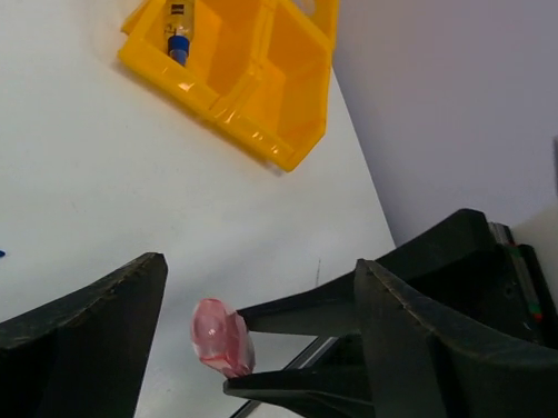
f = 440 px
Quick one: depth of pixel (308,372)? 180 mm.
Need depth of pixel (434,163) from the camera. 724 mm.
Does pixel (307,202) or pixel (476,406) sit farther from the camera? Pixel (307,202).
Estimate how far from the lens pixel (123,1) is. 451 mm.
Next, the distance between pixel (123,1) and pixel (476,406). 496 mm.
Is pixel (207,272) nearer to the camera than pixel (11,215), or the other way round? Pixel (11,215).
